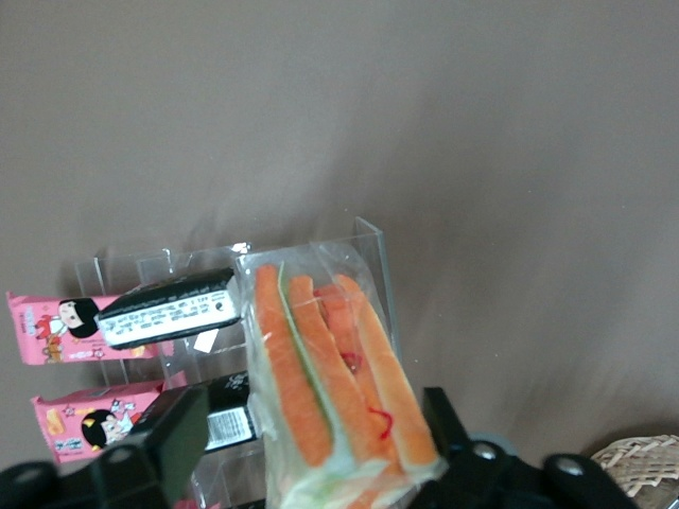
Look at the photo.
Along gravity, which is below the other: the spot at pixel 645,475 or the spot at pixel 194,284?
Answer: the spot at pixel 645,475
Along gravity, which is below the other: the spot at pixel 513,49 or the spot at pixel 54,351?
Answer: the spot at pixel 513,49
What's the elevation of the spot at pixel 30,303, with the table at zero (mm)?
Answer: 69 millimetres
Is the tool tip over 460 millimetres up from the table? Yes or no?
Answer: no
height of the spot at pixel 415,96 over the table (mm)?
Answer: 0 millimetres
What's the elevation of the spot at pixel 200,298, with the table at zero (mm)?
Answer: 144 millimetres
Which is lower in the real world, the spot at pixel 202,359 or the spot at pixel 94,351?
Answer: the spot at pixel 202,359
